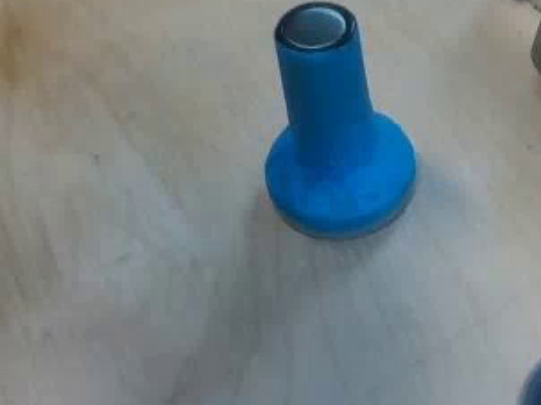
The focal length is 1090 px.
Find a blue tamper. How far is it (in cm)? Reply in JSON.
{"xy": [341, 163], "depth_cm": 34.6}
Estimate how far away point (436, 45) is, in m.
0.413
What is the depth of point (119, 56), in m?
0.433
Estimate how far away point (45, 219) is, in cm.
38.1
